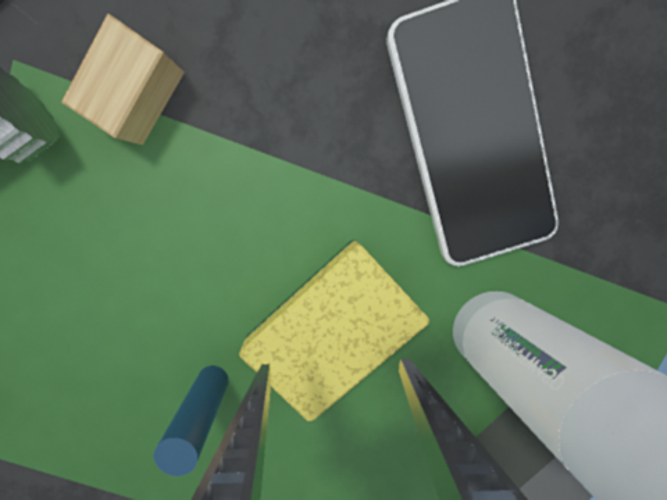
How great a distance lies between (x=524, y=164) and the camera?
20.9cm

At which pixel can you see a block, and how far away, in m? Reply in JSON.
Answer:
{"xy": [530, 460], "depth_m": 0.212}

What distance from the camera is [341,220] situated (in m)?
0.215

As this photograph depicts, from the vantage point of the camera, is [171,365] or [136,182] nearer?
[136,182]

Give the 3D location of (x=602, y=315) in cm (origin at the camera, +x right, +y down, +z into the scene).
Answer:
(17.3, 4.3, 24.0)

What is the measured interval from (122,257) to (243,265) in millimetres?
76

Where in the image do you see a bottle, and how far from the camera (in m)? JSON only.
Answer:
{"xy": [605, 407], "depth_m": 0.127}

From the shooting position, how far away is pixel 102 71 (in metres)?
0.160

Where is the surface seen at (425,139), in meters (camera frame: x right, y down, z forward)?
(0.051, -0.063, 0.202)

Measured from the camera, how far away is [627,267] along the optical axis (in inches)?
9.32

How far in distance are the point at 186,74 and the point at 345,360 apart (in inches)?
7.48

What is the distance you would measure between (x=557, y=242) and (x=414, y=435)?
15.9 cm

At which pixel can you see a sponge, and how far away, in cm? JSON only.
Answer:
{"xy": [332, 331], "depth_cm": 20.0}

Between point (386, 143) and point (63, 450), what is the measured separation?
30.2 cm

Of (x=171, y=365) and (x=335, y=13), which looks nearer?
(x=335, y=13)

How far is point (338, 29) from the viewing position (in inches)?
7.73

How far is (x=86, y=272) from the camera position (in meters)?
0.207

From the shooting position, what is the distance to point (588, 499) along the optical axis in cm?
21.0

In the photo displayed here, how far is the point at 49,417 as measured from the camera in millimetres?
223

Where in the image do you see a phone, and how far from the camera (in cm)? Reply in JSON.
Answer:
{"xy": [474, 127], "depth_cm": 20.3}

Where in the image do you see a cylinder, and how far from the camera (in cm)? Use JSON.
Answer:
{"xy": [192, 422], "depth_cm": 17.1}
